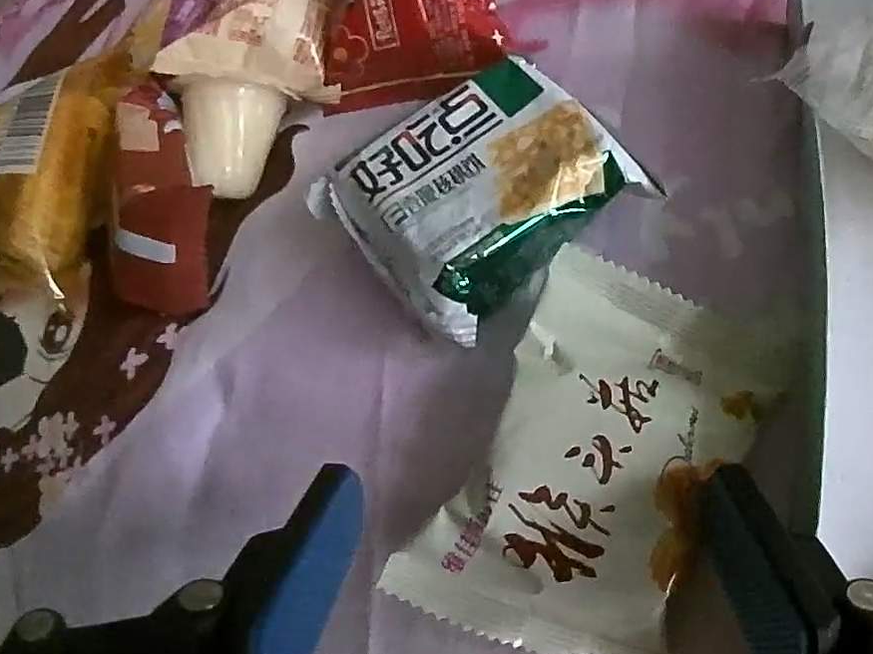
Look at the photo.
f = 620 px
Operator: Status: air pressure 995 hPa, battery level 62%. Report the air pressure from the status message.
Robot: The air pressure is 995 hPa.
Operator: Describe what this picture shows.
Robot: Several wrapped snacks lie on a light purple printed sheet, with a gripper's black and blue jaws reaching in from the bottom.
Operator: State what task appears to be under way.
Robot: The gripper seems to be picking up a wrapped snack.
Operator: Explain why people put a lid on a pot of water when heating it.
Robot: A lid traps heat and steam, so the water boils sooner.
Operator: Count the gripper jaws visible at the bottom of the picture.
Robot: Two jaws.
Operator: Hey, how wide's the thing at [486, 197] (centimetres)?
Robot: 6.7
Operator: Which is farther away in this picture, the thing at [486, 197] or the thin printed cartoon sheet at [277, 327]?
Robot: thin printed cartoon sheet
